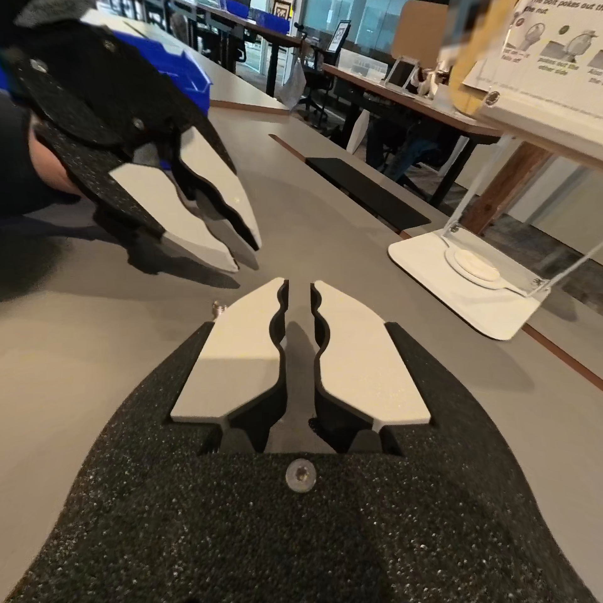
**Is the gap between the camera and the spot at pixel 287,16 smaller than 7000 mm? True or false?**
True.

**Let me know whether the spot at pixel 311,78 is farther from the camera than 2200 mm. True or false?**
True.

**Distance of the spot at pixel 129,67 from the lens in mm? Digits only.**
149

**Is the separation between the spot at pixel 324,312 and the camera under 200 mm? True or false?**
True.

